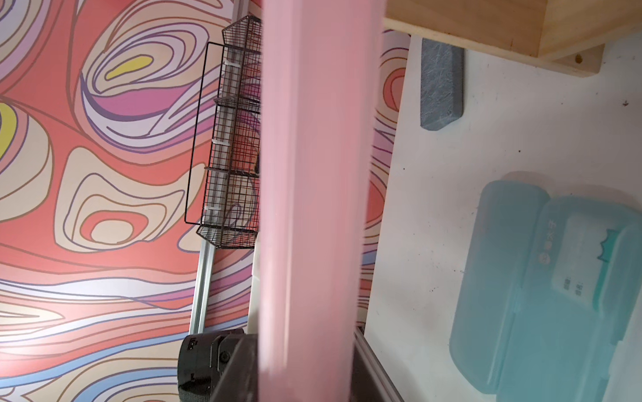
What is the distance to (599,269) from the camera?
25.1 centimetres

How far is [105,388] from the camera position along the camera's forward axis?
625 millimetres

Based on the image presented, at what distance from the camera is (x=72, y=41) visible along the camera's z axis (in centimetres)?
55.0

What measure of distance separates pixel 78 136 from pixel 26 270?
27.5 centimetres

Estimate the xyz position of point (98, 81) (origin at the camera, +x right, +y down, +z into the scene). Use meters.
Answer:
(-0.458, -0.229, 0.567)

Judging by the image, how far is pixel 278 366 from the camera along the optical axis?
70 mm

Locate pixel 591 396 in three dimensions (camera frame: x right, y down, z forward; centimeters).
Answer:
(21.3, 14.3, 25.4)

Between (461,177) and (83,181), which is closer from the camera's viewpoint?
(461,177)

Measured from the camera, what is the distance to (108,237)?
1.963 ft

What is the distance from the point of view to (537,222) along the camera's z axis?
303 mm

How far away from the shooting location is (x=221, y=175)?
2.015 ft

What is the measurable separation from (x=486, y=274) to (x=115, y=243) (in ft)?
2.201

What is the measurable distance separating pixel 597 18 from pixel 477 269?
24.4 centimetres

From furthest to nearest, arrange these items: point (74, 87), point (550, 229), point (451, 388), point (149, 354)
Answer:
point (149, 354) → point (74, 87) → point (451, 388) → point (550, 229)

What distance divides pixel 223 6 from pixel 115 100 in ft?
0.958

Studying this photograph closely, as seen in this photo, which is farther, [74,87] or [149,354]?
[149,354]

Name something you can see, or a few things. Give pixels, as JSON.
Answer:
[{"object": "pink case", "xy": [320, 152]}]

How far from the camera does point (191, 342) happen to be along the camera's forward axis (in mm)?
299
